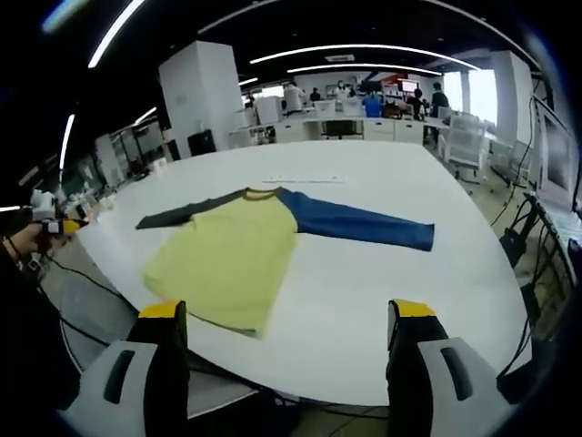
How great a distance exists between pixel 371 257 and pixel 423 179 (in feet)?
1.38

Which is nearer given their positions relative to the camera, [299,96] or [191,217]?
[191,217]

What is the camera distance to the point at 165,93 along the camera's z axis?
7.867 ft

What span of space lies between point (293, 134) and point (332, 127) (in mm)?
1001

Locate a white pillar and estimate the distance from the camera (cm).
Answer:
(205, 96), 232.5 cm

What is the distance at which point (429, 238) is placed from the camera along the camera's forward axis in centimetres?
31.6

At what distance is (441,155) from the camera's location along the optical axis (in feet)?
5.21

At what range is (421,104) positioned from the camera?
173.3 cm

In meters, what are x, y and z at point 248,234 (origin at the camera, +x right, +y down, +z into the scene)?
(-0.089, 0.035, 0.437)

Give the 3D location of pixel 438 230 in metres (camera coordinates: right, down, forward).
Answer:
(0.335, 0.026, 0.330)

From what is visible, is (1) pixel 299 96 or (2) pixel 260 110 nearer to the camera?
(2) pixel 260 110

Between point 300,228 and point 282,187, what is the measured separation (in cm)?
24.5

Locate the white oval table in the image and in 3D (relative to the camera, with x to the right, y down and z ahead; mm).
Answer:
[391,173], at (366, -160, 593)

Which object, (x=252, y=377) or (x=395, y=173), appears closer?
(x=252, y=377)

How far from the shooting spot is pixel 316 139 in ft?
9.38

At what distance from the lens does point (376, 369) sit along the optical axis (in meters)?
0.16

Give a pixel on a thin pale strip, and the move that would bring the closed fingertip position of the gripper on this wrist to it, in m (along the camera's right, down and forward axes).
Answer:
[305,179], offset (0.049, -0.188, 0.515)

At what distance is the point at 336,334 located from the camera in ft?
0.72

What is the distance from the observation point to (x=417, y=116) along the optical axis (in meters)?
1.80

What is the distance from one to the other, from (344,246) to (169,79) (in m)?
3.79
